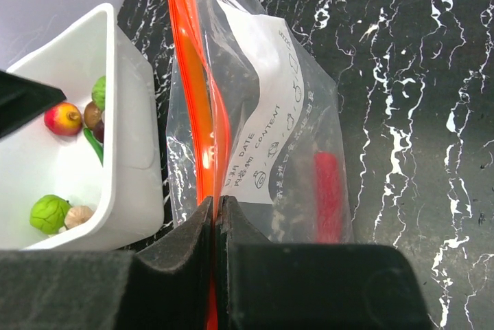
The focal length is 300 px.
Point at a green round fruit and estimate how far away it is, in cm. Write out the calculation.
Pixel: (52, 206)
Edges: (40, 230), (57, 196)
Apparent size = sqrt((57 - 40)^2 + (230 - 196)^2) = 38 px
Real size: about 6.4 cm
Depth = focal length * real size / apparent size = 300 * 6.4 / 38 = 50.5 cm
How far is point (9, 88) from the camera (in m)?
0.252
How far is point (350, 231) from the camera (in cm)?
34.6
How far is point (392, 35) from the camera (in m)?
0.418
